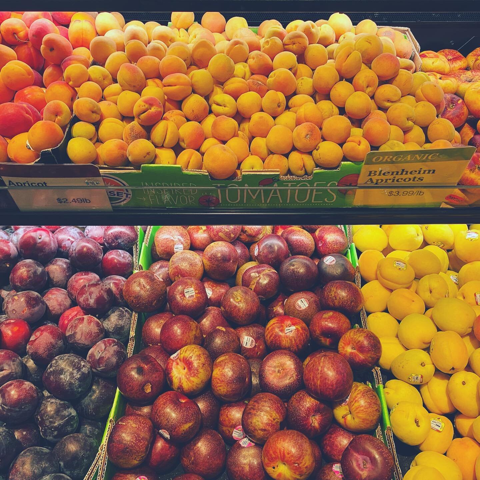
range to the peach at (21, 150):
644 mm
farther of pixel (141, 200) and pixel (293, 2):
pixel (141, 200)
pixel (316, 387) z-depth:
668 mm
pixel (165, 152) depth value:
692 mm
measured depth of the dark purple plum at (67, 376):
703 mm
